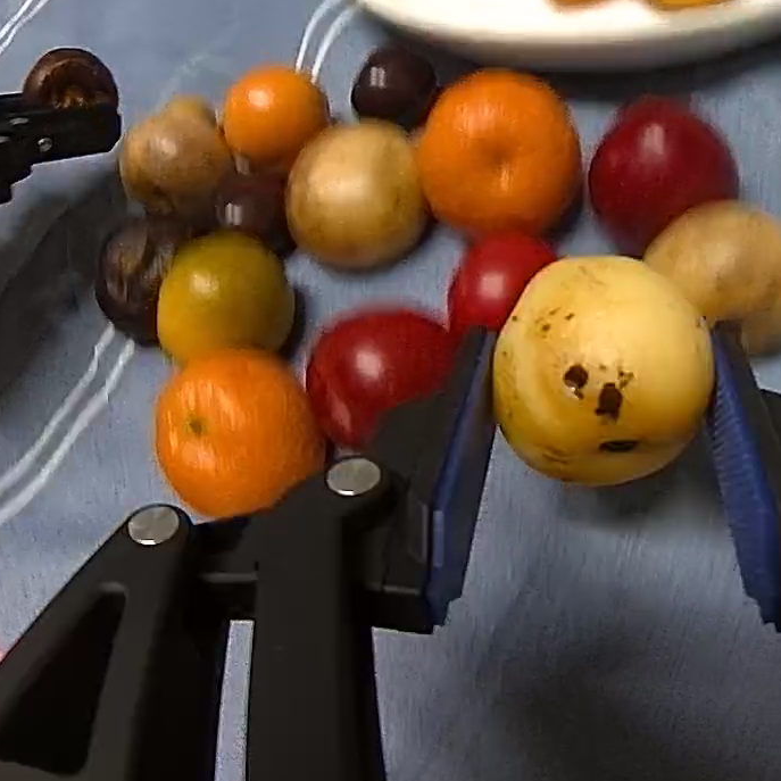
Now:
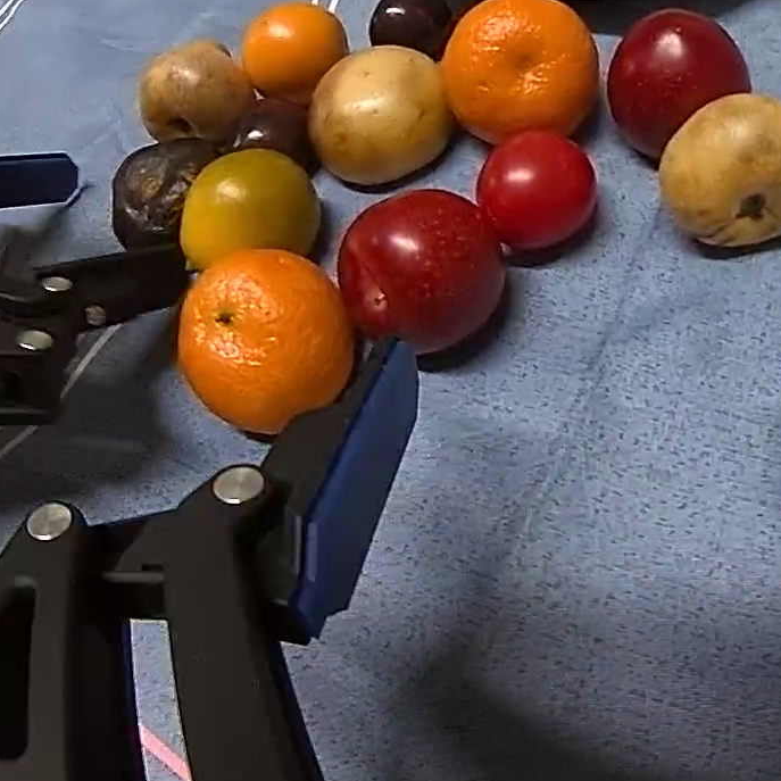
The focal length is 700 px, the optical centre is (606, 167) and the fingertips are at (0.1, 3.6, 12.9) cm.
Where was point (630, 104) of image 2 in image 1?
[611, 201]
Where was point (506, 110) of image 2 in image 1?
[481, 209]
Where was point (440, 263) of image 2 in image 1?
[404, 386]
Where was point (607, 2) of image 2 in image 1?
[598, 77]
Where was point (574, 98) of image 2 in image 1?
[553, 194]
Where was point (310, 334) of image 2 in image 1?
[278, 446]
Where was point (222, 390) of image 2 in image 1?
[196, 492]
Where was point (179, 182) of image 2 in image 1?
[157, 260]
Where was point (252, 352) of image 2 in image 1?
[223, 461]
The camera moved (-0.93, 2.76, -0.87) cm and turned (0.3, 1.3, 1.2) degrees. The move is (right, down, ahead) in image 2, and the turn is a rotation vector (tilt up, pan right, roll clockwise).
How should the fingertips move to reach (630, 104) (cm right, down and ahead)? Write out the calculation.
In image 1: (611, 201)
Lens distortion: small
Corrected for the turn = (611, 201) rotated by (-0.3, -1.3, -1.2) degrees = (596, 205)
Parallax in y = 205 − 104 = 101 px
Pixels from centre = 205 − 167 = 38 px
Depth = (focal length × move down − pixels from centre × move ahead) / parallax = (700 × 2.76 − 38 × (-0.87)) / 101 = (1932 − (-33.06)) / 101 = 1965.06 / 101 = 19.5 cm
Right of the camera = (x − centre x) × depth / focal length = (630 − 606) × 19.5 / 700 = 0.7 cm
Down from the camera = (y − centre y) × depth / focal length = (104 − 167) × 19.5 / 700 = -1.8 cm
Offset = (right, down, depth) − fingertips = (0.7, -1.8, 19.5) − (0.1, 3.6, 12.9) = (0.6, -5.4, 6.6) cm
Would the fingertips close on that exact spot? no
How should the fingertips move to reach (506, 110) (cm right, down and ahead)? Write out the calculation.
In image 1: (481, 209)
Lens distortion: small
Corrected for the turn = (481, 209) rotated by (-0.3, -1.3, -1.2) degrees = (465, 216)
Parallax in y = 216 − 110 = 106 px
Pixels from centre = 216 − 167 = 49 px
Depth = (focal length × move down − pixels from centre × move ahead) / parallax = (700 × 2.76 − 49 × (-0.87)) / 106 = (1932 − (-42.63)) / 106 = 1974.63 / 106 = 18.6 cm
Right of the camera = (x − centre x) × depth / focal length = (506 − 606) × 18.6 / 700 = -2.7 cm
Down from the camera = (y − centre y) × depth / focal length = (110 − 167) × 18.6 / 700 = -1.5 cm
Offset = (right, down, depth) − fingertips = (-2.7, -1.5, 18.6) − (0.1, 3.6, 12.9) = (-2.8, -5.1, 5.7) cm
Would the fingertips close on that exact spot? no
